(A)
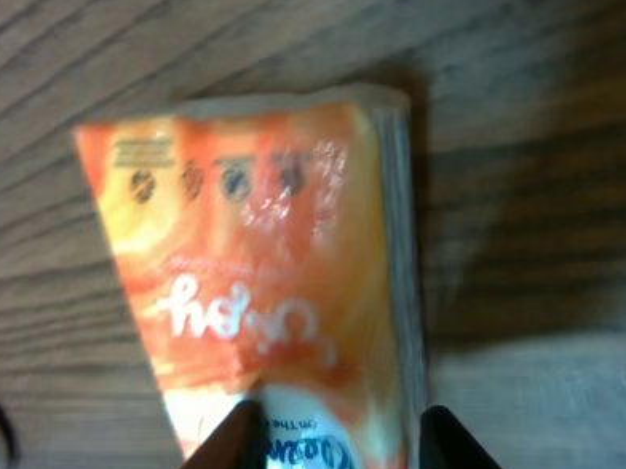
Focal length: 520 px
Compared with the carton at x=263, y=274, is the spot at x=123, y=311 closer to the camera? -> No.
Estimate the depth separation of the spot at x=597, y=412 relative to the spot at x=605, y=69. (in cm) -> Approximately 2.2 centimetres.
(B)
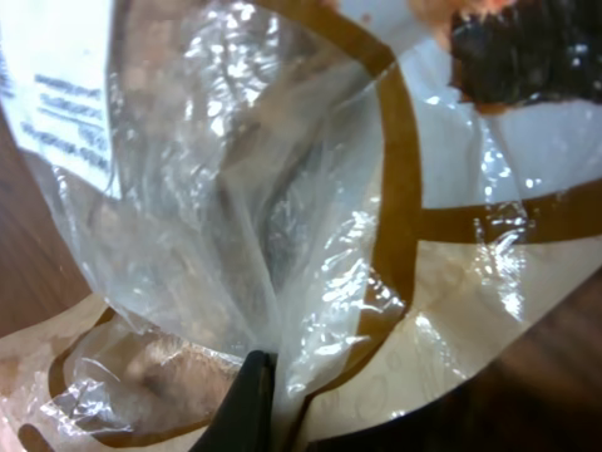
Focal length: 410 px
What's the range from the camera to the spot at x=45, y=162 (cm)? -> Approximately 19.6 centimetres.
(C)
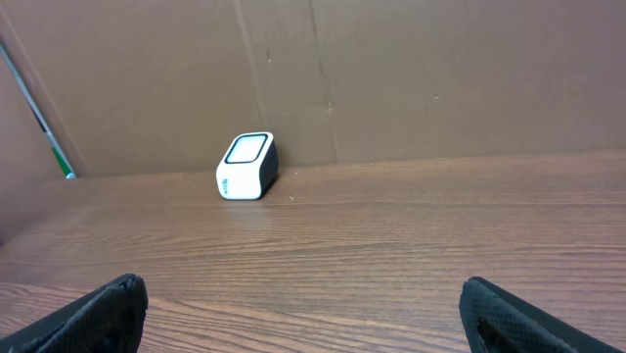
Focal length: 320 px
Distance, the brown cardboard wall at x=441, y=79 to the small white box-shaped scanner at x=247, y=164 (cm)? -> Approximately 36.7 centimetres.
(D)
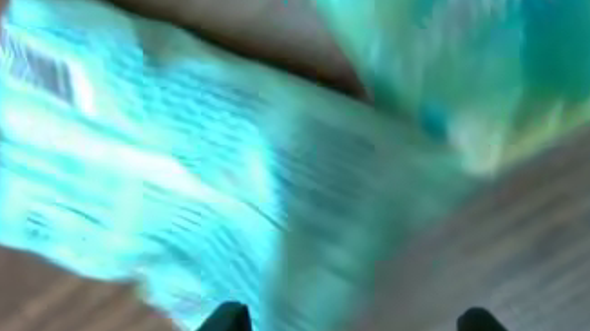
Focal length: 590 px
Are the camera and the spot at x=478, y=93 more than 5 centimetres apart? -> Yes.
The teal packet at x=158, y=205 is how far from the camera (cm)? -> Approximately 17.5 centimetres.
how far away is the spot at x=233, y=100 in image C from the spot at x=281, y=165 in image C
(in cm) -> Approximately 17.3 centimetres.
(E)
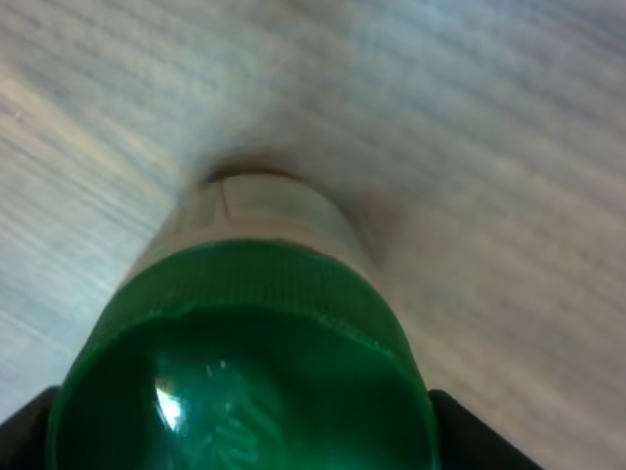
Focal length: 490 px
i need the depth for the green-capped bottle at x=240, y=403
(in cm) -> Approximately 7.3 centimetres.
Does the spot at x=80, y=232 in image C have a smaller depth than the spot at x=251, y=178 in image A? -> No.
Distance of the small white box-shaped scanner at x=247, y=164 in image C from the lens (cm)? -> Approximately 57.2 centimetres.
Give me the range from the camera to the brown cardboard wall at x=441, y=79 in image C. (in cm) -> Approximately 54.1 centimetres.
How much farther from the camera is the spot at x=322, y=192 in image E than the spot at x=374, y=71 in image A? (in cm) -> 6.7 centimetres.
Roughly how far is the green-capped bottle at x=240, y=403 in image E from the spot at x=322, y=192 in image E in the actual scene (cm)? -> Approximately 9.2 centimetres.
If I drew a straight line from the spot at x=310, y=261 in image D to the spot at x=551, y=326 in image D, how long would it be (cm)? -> Approximately 7.2 centimetres.
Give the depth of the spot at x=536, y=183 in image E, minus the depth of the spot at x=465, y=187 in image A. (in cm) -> 6.7 centimetres.
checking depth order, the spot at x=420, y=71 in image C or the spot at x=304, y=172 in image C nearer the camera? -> The spot at x=420, y=71 in image C.
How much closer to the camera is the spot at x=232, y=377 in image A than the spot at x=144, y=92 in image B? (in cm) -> 4.4 centimetres.
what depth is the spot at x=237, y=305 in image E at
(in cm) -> Approximately 6.8 centimetres.
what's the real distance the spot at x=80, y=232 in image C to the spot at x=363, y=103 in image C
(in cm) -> Approximately 58.4 centimetres.
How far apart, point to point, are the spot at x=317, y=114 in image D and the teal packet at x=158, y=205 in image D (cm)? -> Approximately 5.6 centimetres.
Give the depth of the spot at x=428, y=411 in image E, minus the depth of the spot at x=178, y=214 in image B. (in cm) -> -5.1 centimetres.
